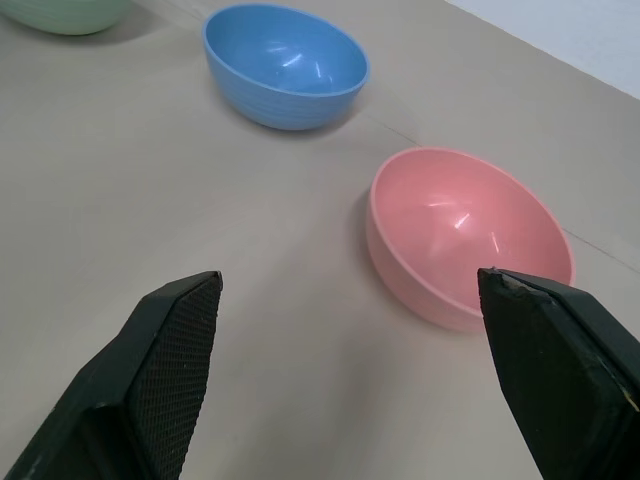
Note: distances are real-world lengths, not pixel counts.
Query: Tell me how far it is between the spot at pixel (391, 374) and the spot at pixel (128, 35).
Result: 355 mm.
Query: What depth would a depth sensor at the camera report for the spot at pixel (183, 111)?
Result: 307 mm.
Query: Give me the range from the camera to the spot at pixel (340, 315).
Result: 237 mm.
